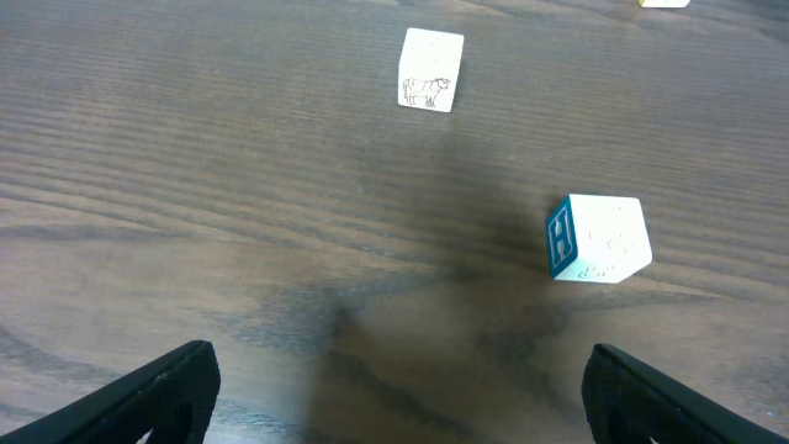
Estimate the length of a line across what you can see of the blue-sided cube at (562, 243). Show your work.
True span: about 2.8 cm
Edges: (559, 206), (564, 268)
Apparent span = sqrt((564 - 559)^2 + (268 - 206)^2) = 62 px
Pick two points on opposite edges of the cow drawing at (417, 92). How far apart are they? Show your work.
True span: about 2.0 cm
Edges: (403, 92), (439, 92)
Apparent span = 439 - 403 = 36 px
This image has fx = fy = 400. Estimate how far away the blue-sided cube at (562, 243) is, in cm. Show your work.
Depth = focal length * true span / apparent span = 400 * 2.8 / 62 = 18.1 cm
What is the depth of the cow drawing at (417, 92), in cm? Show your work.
Depth = focal length * true span / apparent span = 400 * 2.0 / 36 = 22.2 cm
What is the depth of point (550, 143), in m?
0.222
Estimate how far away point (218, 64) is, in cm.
23.9
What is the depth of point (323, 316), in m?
0.180
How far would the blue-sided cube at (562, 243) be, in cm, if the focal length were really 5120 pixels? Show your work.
Depth = focal length * true span / apparent span = 5120 * 2.8 / 62 = 231.2 cm
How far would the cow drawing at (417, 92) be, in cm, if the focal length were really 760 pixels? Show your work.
Depth = focal length * true span / apparent span = 760 * 2.0 / 36 = 42.2 cm
